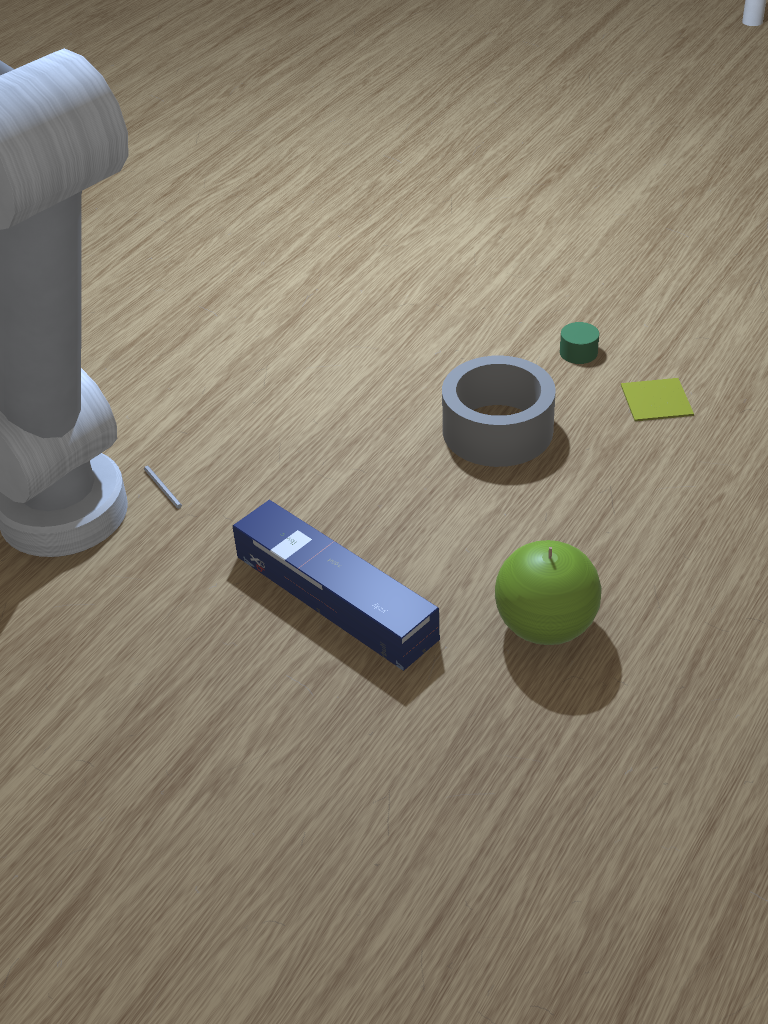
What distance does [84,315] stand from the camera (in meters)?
1.38

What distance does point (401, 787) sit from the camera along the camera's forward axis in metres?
0.93

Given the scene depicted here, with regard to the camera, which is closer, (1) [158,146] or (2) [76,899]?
(2) [76,899]

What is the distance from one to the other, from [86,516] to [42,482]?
0.179 feet

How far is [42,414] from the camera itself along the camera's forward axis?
1.02 m

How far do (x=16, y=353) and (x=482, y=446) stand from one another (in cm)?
41.1

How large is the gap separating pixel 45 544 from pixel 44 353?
199 millimetres

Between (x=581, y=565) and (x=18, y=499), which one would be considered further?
(x=18, y=499)

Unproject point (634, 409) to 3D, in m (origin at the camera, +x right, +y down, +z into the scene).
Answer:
(0.232, -0.095, 1.220)

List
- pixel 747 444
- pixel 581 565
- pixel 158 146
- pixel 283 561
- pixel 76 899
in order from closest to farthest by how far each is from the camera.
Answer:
pixel 76 899, pixel 581 565, pixel 283 561, pixel 747 444, pixel 158 146

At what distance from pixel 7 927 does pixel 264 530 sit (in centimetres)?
36.3

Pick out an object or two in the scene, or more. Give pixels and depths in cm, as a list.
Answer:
- cylinder (579, 342): 126.4 cm
- box (338, 584): 102.1 cm

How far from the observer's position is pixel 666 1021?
0.79 metres

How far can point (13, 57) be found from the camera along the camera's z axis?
6.113 feet

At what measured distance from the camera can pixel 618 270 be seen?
4.580 ft

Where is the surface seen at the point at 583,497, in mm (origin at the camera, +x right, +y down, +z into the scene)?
(173, -13, 1138)

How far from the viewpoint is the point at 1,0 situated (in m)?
2.02

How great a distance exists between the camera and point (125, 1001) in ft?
2.68
